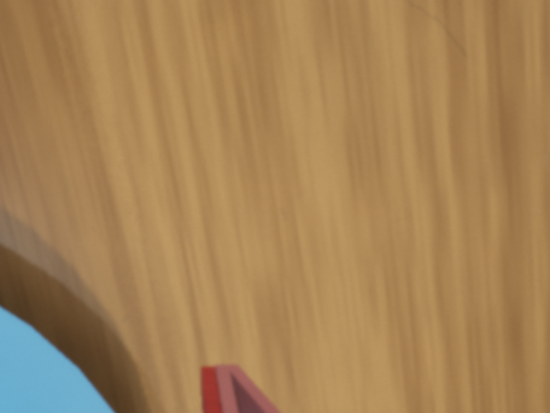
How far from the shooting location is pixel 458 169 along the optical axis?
0.679 ft

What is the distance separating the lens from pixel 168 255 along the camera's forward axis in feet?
0.67

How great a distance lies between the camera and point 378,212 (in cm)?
20.7

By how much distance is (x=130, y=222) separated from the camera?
0.653 feet

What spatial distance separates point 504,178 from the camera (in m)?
0.21

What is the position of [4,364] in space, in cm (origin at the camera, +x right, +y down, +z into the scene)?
(-7.4, 4.3, 19.1)

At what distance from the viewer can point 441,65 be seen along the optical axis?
19.9 centimetres

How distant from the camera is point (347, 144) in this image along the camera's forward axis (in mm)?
201

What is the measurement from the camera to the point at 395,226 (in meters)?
0.21

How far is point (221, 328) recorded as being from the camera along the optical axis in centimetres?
21.0

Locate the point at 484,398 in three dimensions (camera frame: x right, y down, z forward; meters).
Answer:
(0.062, 0.058, 0.226)
